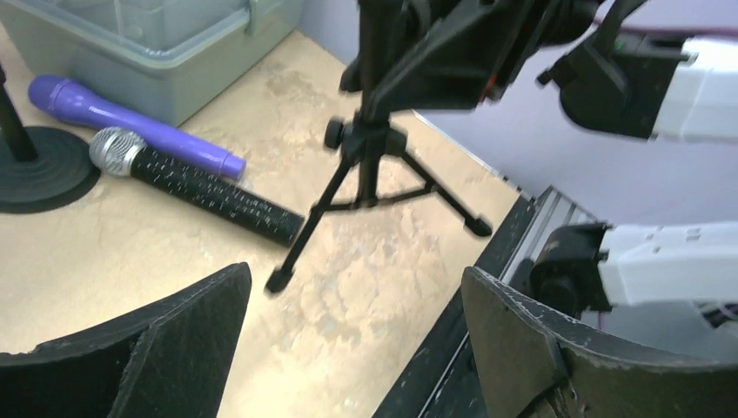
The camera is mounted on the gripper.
In a 180-degree rotated copy of this photo, is the gripper to the right of the round-based mic support at (50, 174)?
A: yes B: no
-> B
Looking through the wrist camera, on which side of the gripper would you not find the purple mic at (60, 96): right or left?
A: right B: left
-> A
